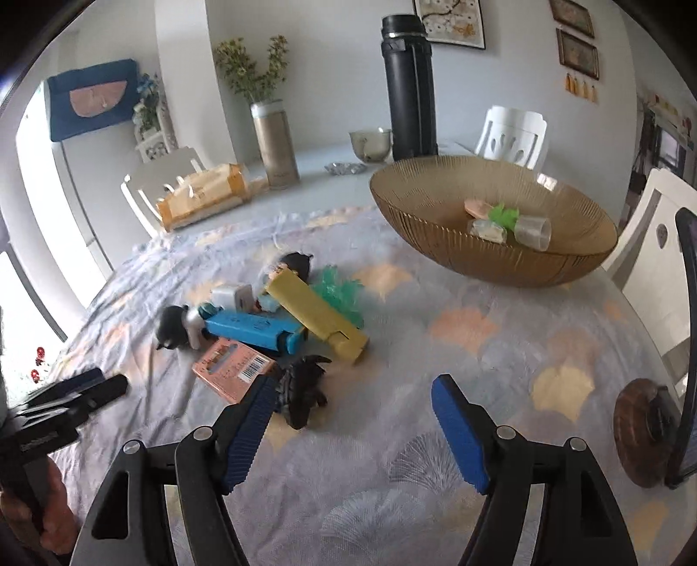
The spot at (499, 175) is 5.4 cm above the table.
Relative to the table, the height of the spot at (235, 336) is 2.2 cm.
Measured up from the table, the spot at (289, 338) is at 2.7 cm.
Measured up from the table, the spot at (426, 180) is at 4.5 cm.
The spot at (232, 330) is 2.6 cm above the table.
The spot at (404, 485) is 0.0 cm above the table.
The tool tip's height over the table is 3.5 cm.
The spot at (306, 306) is 3.3 cm above the table.
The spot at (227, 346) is 1.8 cm above the table.
